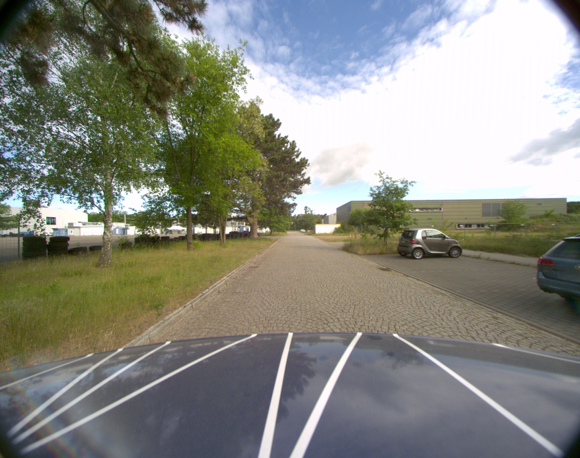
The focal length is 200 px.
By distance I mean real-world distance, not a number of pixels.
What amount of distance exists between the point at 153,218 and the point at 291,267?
10.4m

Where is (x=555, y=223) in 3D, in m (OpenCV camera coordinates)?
(60.12, -1.80, 46.39)

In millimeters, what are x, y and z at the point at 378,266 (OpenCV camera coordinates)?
(4114, 1668, 9581)

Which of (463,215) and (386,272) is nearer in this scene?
(386,272)

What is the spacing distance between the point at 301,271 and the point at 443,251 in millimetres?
7532

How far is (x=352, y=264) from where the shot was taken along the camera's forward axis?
9975 millimetres

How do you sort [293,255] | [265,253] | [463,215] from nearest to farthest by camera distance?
1. [293,255]
2. [265,253]
3. [463,215]

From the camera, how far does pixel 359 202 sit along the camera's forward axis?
6518 centimetres

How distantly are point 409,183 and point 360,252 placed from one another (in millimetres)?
5410

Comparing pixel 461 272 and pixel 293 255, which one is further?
pixel 293 255

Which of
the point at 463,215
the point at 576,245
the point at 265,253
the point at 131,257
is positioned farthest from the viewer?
the point at 463,215

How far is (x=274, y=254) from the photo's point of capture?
558 inches

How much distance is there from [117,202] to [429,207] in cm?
7673

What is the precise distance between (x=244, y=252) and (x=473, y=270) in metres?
11.4

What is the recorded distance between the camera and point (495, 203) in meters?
64.5

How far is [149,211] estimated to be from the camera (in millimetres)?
13048

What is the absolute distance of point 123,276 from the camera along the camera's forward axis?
610 centimetres

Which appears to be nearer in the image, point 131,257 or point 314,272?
point 314,272

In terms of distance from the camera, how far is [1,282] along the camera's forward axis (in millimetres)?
5389

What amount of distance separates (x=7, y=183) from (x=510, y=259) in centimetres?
1938

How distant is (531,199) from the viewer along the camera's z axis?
211ft

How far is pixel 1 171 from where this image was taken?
631cm

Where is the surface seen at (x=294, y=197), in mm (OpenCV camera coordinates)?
(469, -4454, 27109)
